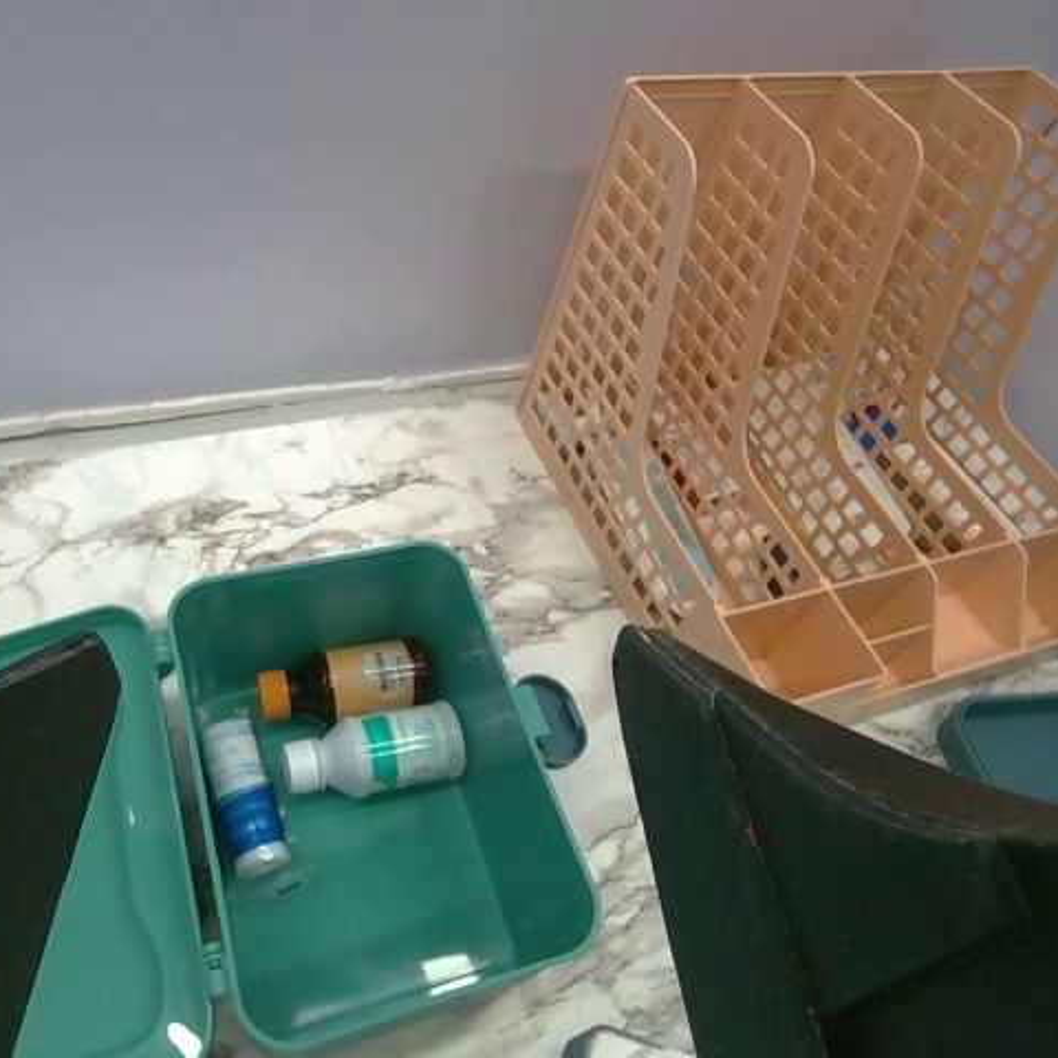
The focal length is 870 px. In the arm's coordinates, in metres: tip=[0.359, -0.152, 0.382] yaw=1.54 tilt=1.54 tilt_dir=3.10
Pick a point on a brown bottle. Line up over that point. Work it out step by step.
Brown bottle: pixel (369, 677)
Spot straight below the gripper: (293, 1019)
Gap right in the picture ≈ 0.031 m
Gap up in the picture ≈ 0.169 m
Picture right, in the arm's axes = (cos(yaw), sin(yaw)) = (cos(1.54), sin(1.54)) = (0.031, 1.000)
Picture up, in the arm's axes = (-sin(yaw), cos(yaw)) = (-1.000, 0.031)
Move = gap right · picture right + gap up · picture up = 0.031 · (0.031, 1.000) + 0.169 · (-1.000, 0.031) = (-0.168, 0.036) m
New position = tip + move = (0.359, -0.152) + (-0.168, 0.036) = (0.191, -0.116) m
Distance to move = √((-0.168)² + 0.036²) = 0.172 m
Lined up to begin with (within 0.02 m)? 0.172 ≥ 0.02, so no
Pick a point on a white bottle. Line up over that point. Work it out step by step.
White bottle: pixel (384, 750)
Spot straight below the gripper: (293, 1019)
Gap right in the picture ≈ 0.040 m
Gap up in the picture ≈ 0.124 m
Picture right, in the arm's axes = (cos(yaw), sin(yaw)) = (cos(1.54), sin(1.54)) = (0.031, 1.000)
Picture up, in the arm's axes = (-sin(yaw), cos(yaw)) = (-1.000, 0.031)
Move = gap right · picture right + gap up · picture up = 0.040 · (0.031, 1.000) + 0.124 · (-1.000, 0.031) = (-0.123, 0.044) m
New position = tip + move = (0.359, -0.152) + (-0.123, 0.044) = (0.236, -0.108) m
Distance to move = √((-0.123)² + 0.044²) = 0.131 m
Lined up to begin with (within 0.02 m)? 0.131 ≥ 0.02, so no
